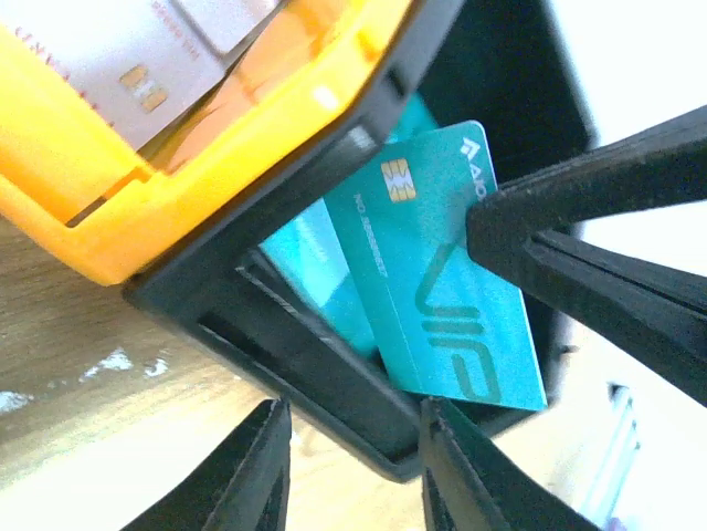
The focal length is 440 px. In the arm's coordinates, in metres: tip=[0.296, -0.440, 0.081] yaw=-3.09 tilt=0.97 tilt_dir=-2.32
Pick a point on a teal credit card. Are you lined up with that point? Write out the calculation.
Teal credit card: at (447, 321)
Spot straight below the gripper: (204, 399)
Offset right in the image ≈ 0.044 m
Offset up in the image ≈ 0.024 m
Image right, in the arm's axes = (cos(yaw), sin(yaw)) = (cos(-3.09), sin(-3.09)) = (-0.999, -0.052)
Image up, in the arm's axes = (-sin(yaw), cos(yaw)) = (0.052, -0.999)
Move = offset right × image right + offset up × image up = 0.044 × (-0.999, -0.052) + 0.024 × (0.052, -0.999) = (-0.043, -0.026) m
Goal = tip + move = (0.296, -0.440) + (-0.043, -0.026) = (0.253, -0.466) m
Length of the move = √((-0.043)² + (-0.026)²) = 0.050 m
Lined up (within 0.02 m)? 0.050 ≥ 0.02, so no
